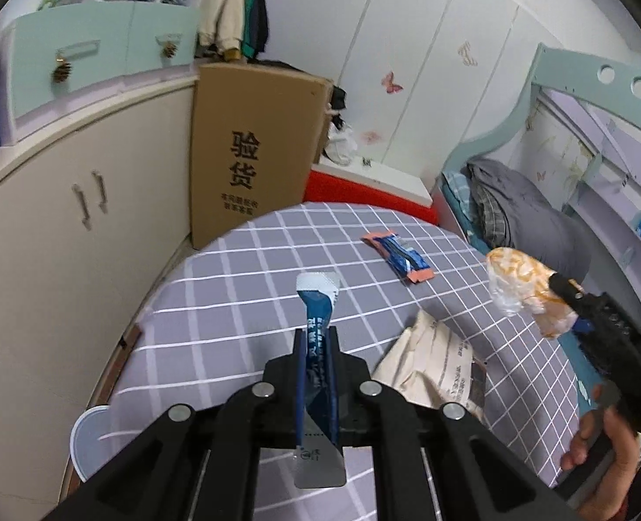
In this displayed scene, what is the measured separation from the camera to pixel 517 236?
3.200ft

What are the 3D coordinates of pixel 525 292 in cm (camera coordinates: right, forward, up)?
(16.8, 17.3, -2.5)

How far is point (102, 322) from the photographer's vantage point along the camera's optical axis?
0.590 meters

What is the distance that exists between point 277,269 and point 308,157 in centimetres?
71.8

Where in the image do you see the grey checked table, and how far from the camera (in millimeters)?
(223, 312), 216 millimeters

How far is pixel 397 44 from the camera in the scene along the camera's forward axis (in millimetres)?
1047

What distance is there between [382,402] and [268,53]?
1608 millimetres

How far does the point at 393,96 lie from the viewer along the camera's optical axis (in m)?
1.263

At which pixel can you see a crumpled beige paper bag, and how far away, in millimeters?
(433, 365), 210 millimeters

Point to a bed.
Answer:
(529, 212)

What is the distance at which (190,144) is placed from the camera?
0.876 meters

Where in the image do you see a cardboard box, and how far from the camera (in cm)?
(248,151), 85.8 cm

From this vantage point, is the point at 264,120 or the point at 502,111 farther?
the point at 502,111

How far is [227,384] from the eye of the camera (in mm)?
173

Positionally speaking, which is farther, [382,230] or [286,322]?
[382,230]

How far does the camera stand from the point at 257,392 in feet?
0.245

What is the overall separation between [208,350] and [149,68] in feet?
2.853

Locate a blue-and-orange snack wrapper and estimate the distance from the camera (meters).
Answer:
[399, 256], 0.317 meters

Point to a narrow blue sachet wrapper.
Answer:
[317,301]

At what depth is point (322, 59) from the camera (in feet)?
3.797

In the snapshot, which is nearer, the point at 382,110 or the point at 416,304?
the point at 416,304

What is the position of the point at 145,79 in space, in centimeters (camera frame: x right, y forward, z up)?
(-53.6, 56.0, 57.2)

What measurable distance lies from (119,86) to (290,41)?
39.51 inches
